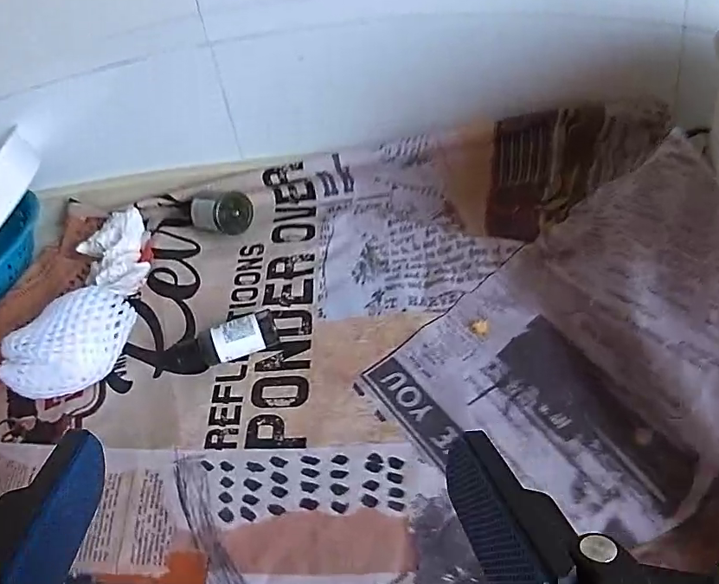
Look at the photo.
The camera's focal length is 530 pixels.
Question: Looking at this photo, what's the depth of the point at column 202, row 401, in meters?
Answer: About 0.349 m.

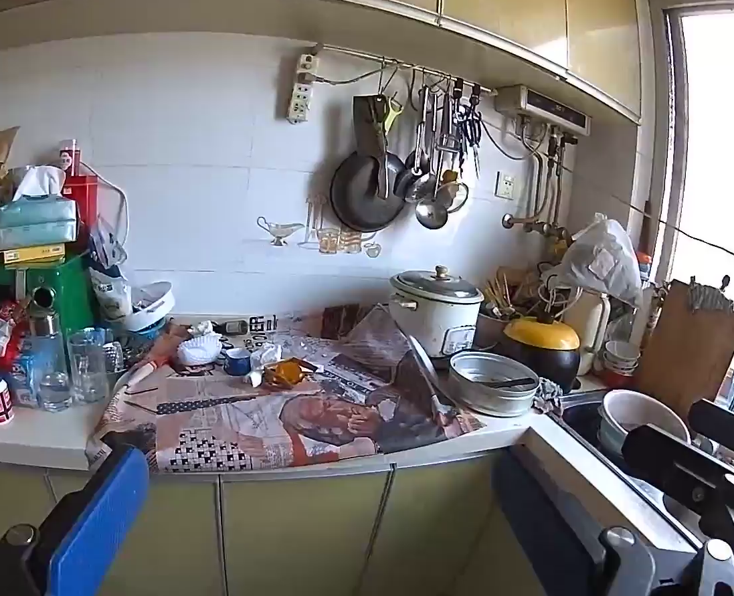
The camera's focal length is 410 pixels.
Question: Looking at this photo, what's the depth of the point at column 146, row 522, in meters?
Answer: About 0.599 m.

